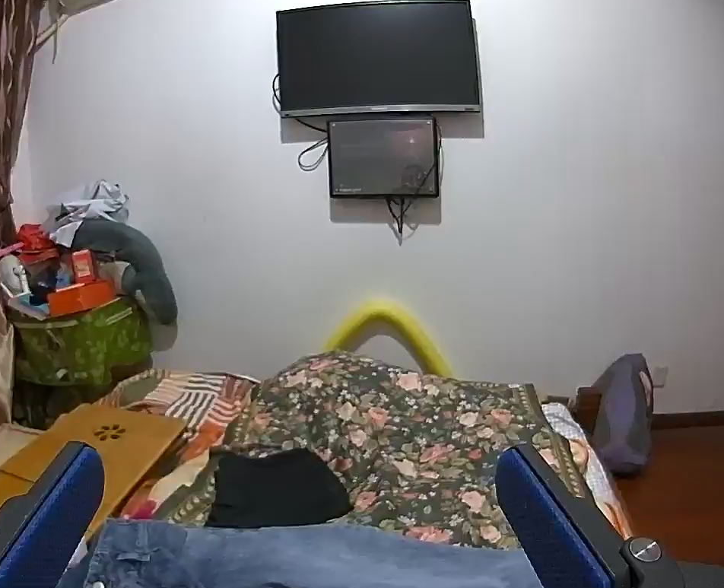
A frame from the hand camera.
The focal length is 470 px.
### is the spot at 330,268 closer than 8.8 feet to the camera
Yep.

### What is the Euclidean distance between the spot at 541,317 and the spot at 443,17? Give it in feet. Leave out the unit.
4.0

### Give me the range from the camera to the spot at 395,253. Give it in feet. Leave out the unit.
5.9

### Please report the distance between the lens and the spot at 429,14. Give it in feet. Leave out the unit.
5.0

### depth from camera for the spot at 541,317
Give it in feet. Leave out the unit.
5.9

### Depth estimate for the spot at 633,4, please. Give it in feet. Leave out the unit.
4.7

